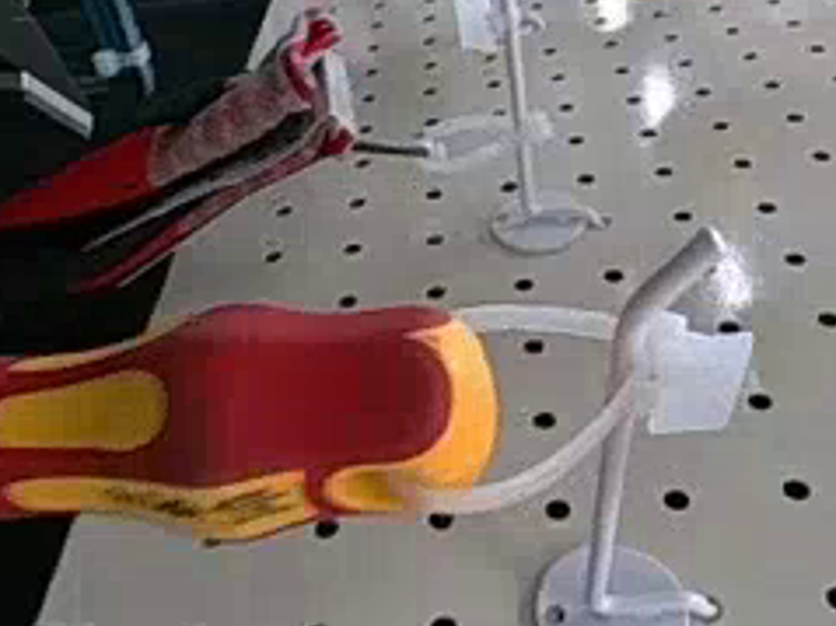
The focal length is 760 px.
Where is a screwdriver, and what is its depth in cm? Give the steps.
Pixel: (236, 428)
Opposite edges: (150, 333), (150, 519)
Span in the image = 519 − 333 = 186 px
Physical span ≈ 2.4 cm
Distance from the camera = focal length × physical span ÷ span in the image = 760 × 2.4 ÷ 186 = 9.8 cm
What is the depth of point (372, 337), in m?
0.10
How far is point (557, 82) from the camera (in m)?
0.34
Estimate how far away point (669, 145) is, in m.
0.29
